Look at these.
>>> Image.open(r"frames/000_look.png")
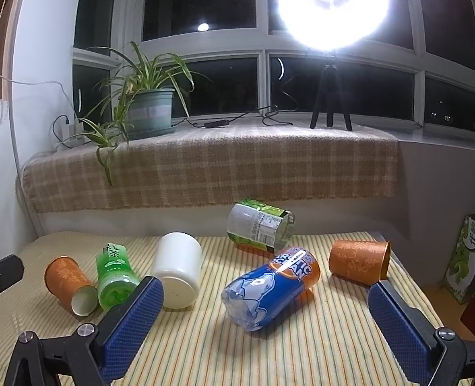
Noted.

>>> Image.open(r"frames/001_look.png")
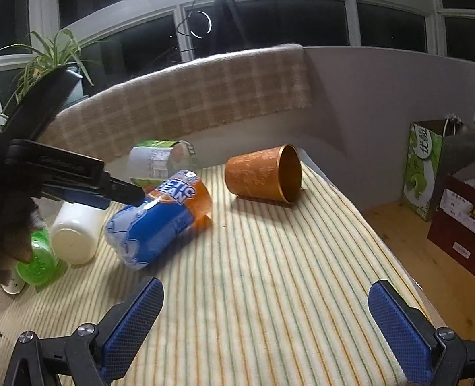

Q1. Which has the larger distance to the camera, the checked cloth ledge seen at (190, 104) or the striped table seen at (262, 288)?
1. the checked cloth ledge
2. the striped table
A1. 1

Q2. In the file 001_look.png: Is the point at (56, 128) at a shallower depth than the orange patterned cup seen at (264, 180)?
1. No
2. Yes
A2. 1

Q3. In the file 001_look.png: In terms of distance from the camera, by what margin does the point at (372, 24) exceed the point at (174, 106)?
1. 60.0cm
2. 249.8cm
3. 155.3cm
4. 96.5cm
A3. 1

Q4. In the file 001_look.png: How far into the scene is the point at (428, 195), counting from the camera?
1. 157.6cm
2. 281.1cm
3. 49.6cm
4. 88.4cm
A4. 3

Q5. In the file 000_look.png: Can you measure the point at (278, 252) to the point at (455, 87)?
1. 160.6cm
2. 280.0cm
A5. 1

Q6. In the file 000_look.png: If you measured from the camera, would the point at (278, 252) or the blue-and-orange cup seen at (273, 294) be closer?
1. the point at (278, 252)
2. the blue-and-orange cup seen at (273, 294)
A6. 2

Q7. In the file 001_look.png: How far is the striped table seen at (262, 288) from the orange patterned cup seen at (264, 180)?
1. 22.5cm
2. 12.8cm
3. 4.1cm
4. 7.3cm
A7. 2

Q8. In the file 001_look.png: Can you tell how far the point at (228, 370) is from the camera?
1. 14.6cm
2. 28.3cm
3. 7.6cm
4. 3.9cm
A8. 1

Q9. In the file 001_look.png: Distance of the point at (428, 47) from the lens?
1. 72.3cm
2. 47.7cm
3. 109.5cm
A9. 3

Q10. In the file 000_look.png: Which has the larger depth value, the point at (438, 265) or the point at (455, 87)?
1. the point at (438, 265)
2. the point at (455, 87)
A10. 2

